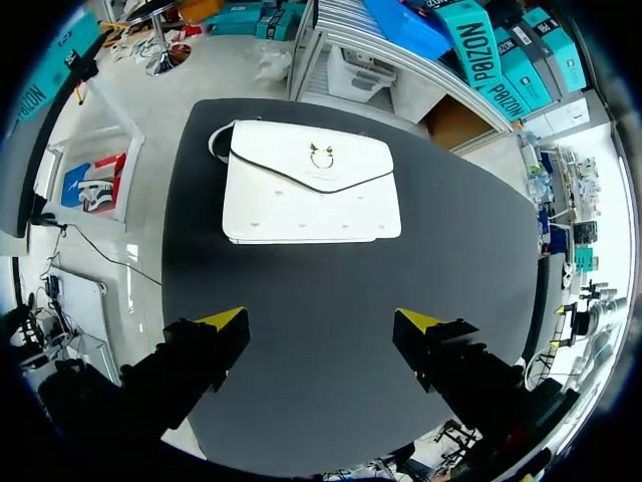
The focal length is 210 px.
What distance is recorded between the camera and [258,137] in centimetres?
19.5

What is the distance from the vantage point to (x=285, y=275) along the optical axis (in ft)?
0.853

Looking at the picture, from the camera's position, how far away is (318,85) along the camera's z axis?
1008mm

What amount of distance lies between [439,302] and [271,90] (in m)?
1.360

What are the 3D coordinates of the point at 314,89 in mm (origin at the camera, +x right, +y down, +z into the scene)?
(-34, -856, 1002)

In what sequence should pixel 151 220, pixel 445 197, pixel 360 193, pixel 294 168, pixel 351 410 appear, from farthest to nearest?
pixel 151 220 → pixel 445 197 → pixel 351 410 → pixel 360 193 → pixel 294 168

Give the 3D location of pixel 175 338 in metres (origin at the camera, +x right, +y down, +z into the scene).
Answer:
(-0.057, 0.039, 0.062)

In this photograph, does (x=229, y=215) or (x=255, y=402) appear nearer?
(x=229, y=215)

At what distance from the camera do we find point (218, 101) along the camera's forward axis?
24.7cm

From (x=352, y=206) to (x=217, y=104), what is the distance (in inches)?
10.07

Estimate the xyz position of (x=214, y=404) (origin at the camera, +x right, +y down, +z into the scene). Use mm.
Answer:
(-156, 242, 211)

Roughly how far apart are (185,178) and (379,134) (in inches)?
12.17

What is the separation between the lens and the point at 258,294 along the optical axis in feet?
0.815

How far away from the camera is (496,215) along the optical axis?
419 millimetres

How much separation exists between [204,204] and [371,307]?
26.8 cm

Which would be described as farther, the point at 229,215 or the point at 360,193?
the point at 360,193

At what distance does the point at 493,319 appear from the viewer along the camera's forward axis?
1.300 feet

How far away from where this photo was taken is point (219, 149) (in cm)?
24.4

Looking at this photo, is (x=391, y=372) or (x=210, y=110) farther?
(x=391, y=372)

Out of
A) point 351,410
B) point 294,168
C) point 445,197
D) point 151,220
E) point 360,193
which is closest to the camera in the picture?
point 294,168

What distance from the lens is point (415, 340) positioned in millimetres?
83

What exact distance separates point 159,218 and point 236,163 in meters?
0.978

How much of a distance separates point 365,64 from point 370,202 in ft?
3.179
